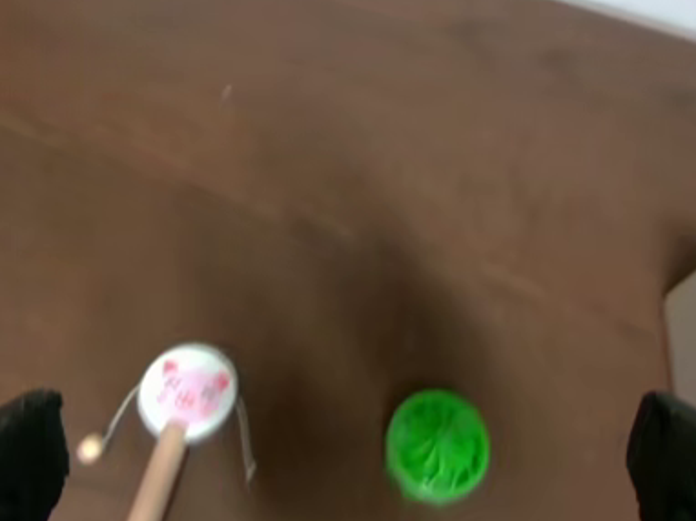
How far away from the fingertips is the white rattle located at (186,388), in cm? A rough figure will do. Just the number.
24
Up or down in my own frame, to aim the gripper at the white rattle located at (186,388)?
down
